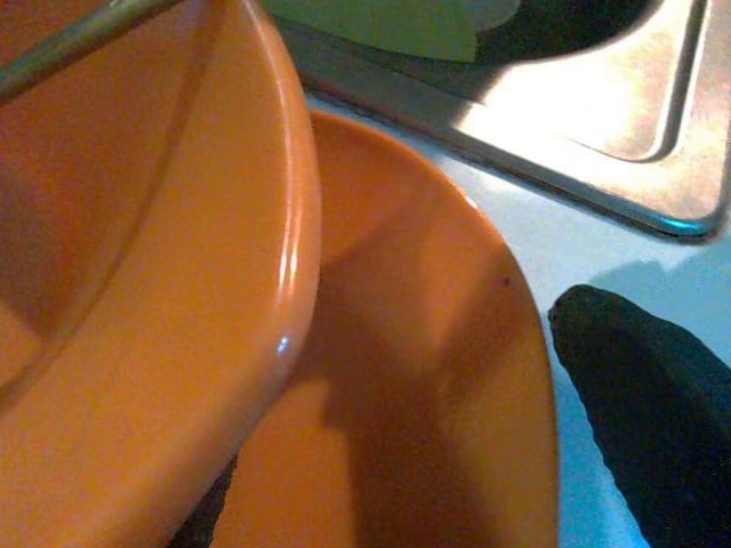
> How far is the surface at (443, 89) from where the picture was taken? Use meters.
0.159
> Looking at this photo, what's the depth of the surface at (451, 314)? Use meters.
0.109
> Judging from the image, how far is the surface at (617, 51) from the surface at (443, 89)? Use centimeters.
7.8
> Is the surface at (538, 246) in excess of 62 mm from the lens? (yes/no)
Yes
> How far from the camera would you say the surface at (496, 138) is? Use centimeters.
15.1
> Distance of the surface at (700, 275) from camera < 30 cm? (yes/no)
Yes
